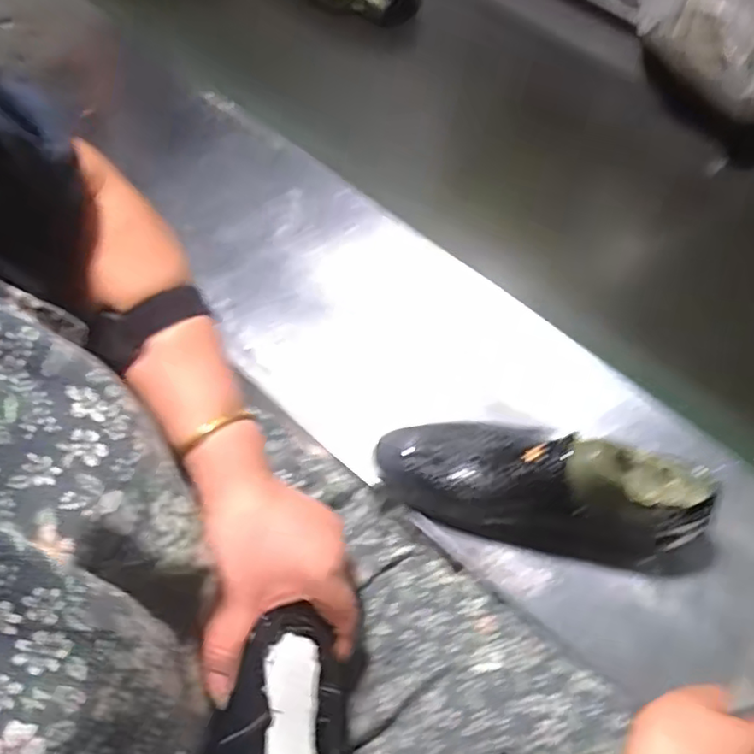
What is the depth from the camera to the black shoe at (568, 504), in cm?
49.5
